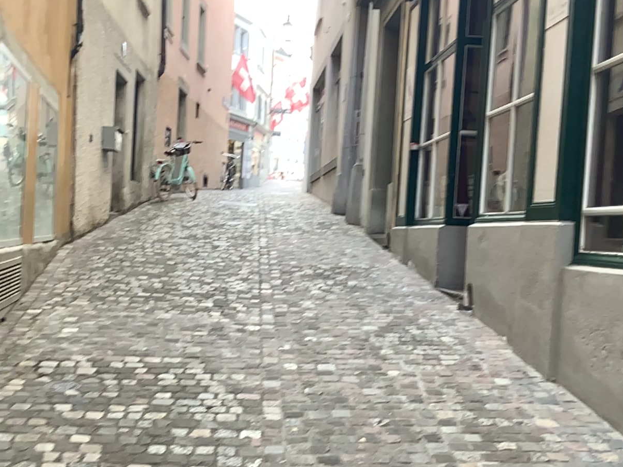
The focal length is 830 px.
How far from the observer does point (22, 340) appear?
16.1 ft

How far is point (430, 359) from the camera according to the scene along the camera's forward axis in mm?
4735

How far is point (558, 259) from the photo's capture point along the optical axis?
14.6 ft

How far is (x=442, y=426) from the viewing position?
3.69 metres

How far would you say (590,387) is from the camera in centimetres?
400

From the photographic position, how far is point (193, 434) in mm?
3490

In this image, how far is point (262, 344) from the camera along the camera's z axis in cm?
495

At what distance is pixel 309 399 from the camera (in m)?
4.00
